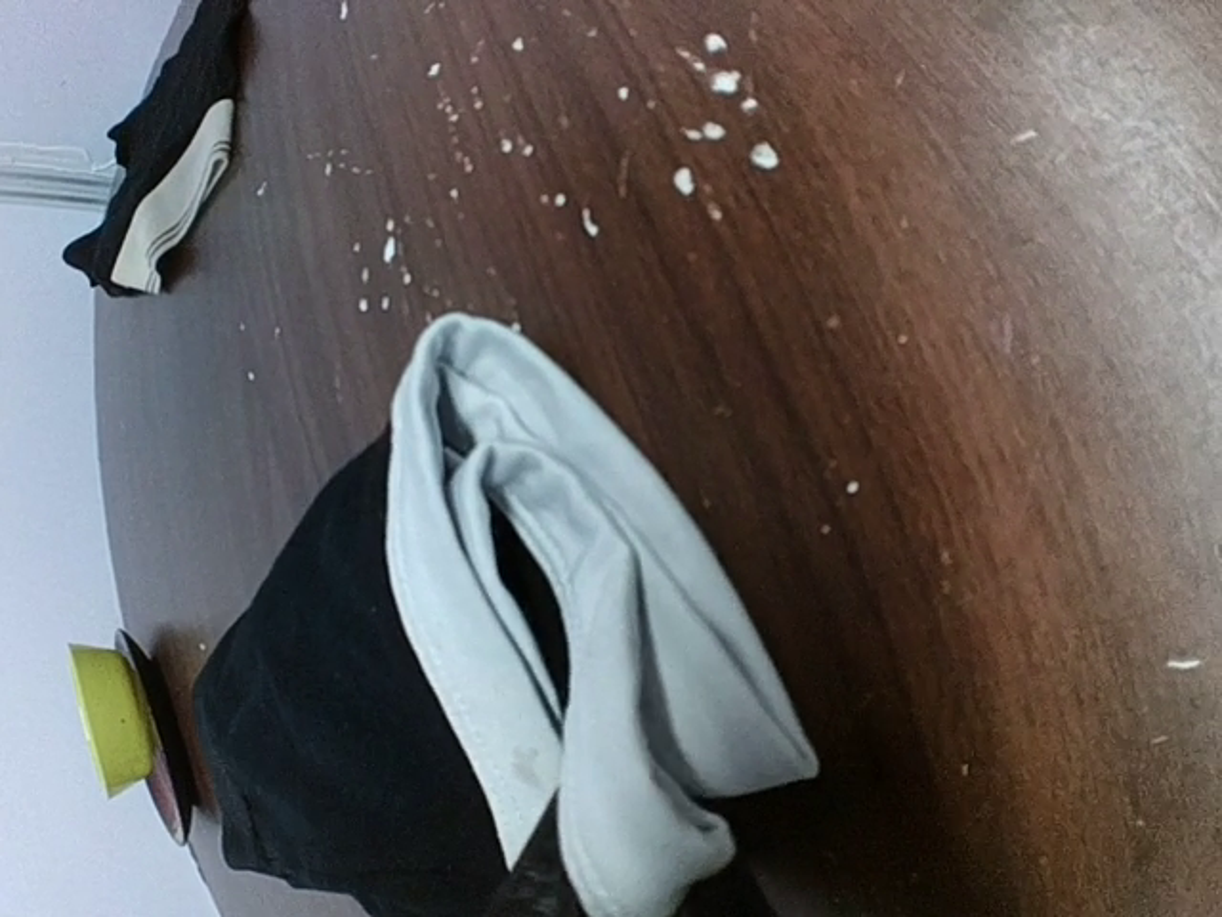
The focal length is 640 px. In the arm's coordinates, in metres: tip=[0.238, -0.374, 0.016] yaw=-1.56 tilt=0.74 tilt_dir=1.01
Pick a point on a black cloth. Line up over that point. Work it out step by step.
Black cloth: at (201, 75)
Going straight down, the gripper lands at: (659, 795)
Offset right in the picture ≈ -0.275 m
Offset up in the picture ≈ 0.253 m
Picture right, in the arm's axes = (cos(yaw), sin(yaw)) = (cos(-1.56), sin(-1.56)) = (0.011, -1.000)
Picture up, in the arm's axes = (-sin(yaw), cos(yaw)) = (1.000, 0.011)
Move = offset right × picture right + offset up × picture up = -0.275 × (0.011, -1.000) + 0.253 × (1.000, 0.011) = (0.250, 0.278) m
New position = tip + move = (0.238, -0.374) + (0.250, 0.278) = (0.488, -0.096) m
Distance to move = √(0.250² + 0.278²) = 0.374 m
Already lined up (within 0.02 m)? 0.374 ≥ 0.02, so no
